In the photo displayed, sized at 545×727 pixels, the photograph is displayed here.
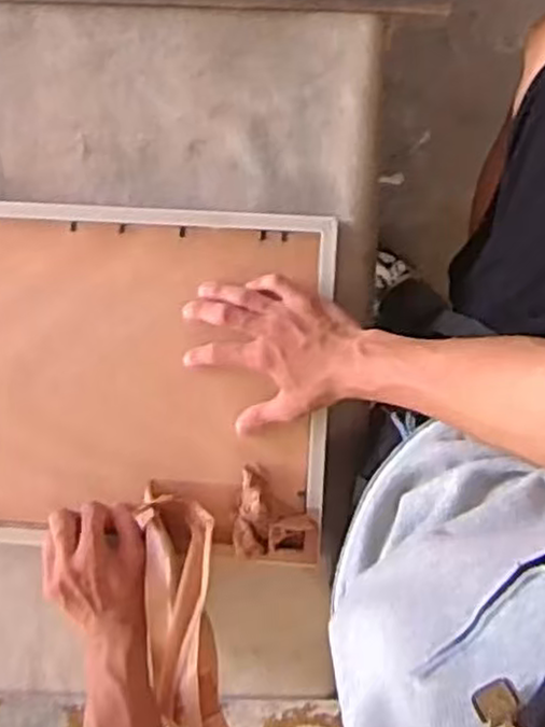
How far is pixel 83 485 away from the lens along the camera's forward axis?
0.706m

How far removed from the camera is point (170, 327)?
2.264 ft

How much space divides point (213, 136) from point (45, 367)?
0.828ft

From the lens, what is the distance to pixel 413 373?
558 millimetres

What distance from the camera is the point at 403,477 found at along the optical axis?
1.775ft

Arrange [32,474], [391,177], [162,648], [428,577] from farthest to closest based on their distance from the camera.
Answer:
[391,177]
[32,474]
[162,648]
[428,577]

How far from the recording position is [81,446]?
0.704 meters

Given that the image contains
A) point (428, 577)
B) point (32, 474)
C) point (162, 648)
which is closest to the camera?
point (428, 577)

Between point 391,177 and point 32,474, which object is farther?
point 391,177

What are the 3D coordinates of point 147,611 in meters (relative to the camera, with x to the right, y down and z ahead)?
(-0.101, 0.199, 0.653)

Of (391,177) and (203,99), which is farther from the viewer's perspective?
(391,177)

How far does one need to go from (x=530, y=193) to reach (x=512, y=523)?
1.061ft

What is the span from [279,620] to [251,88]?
0.472 m

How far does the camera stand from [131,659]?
2.099 feet

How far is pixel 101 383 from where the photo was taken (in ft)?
2.295

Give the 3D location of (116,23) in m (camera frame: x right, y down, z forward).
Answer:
(-0.136, -0.297, 0.670)

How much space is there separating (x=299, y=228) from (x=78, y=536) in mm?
317

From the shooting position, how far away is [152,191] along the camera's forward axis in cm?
69.0

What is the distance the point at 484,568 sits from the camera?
36.2 cm

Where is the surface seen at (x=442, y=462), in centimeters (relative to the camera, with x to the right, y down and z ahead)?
(11.3, 6.5, 53.0)

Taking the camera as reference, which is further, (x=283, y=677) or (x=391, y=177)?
(x=391, y=177)

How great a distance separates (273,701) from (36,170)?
1.714 ft

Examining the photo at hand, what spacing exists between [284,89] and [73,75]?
0.618ft
